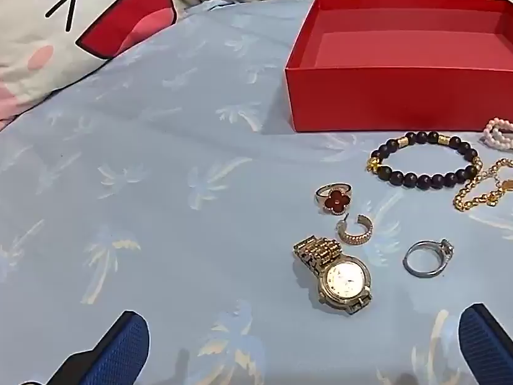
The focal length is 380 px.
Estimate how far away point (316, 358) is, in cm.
14.4
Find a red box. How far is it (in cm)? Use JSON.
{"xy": [436, 80], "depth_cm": 23.0}
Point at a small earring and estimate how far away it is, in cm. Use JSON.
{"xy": [350, 239], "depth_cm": 18.8}
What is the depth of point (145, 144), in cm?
28.9
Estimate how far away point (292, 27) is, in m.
0.462
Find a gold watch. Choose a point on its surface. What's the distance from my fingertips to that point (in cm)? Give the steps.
Where the fingertips would meet: at (300, 298), depth ≈ 13.1 cm
Gold watch: at (343, 278), depth ≈ 16.1 cm
Forward = object depth − fingertip depth = 16.1 − 13.1 = 3.0 cm
Right of the fingertips ≈ 1.8 cm
Down from the fingertips ≈ -0.1 cm
Total distance = √(forward² + right² + down²) = √(3.0² + 1.8² + (-0.1)²) = 3.5 cm
